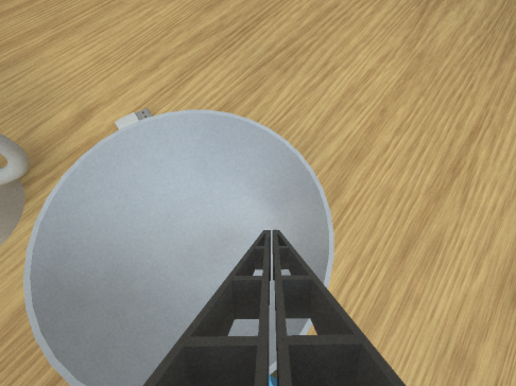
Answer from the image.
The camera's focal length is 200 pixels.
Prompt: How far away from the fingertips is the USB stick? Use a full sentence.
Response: Measured from the fingertips, the USB stick is 16.4 centimeters away.

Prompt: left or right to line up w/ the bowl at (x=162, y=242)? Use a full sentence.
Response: For alignment with the bowl, the direction of travel is left.

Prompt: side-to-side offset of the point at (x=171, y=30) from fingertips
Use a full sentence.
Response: The off-center distance of the point at (x=171, y=30) from the gripper centerline is 11.3 centimeters to the left.

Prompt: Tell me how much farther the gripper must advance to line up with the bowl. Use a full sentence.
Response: Along where the gripper points, the separation between its tips and the bowl is 2.0 centimeters.

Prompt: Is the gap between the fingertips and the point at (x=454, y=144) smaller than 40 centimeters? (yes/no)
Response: Yes

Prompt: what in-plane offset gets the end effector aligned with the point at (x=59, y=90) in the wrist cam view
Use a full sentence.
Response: You point straight at the point at (x=59, y=90) after moving 20.2 centimeters to the left and 10.4 centimeters up.

